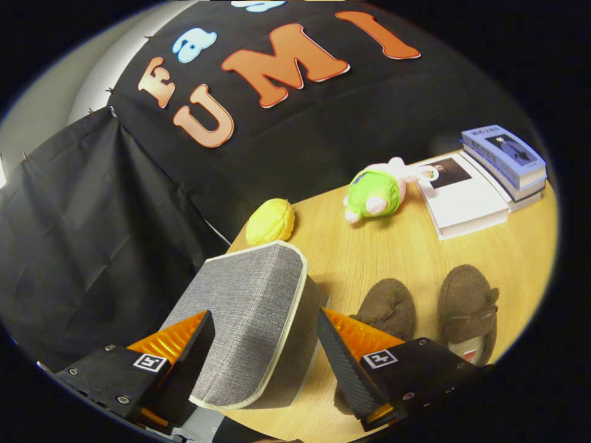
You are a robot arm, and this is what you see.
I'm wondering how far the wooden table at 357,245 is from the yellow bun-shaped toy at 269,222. Close to 255 millimeters.
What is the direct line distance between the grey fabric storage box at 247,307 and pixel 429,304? My estimate is 264 millimeters.
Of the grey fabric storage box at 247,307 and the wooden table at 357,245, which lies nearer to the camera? That would be the grey fabric storage box.
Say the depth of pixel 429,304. Somewhere near 231 millimeters.
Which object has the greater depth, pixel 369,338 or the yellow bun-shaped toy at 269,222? The yellow bun-shaped toy at 269,222 is farther.
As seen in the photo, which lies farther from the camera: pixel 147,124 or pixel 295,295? Pixel 147,124 is the farther one.
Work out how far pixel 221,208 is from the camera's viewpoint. I'd say 1041 millimeters.
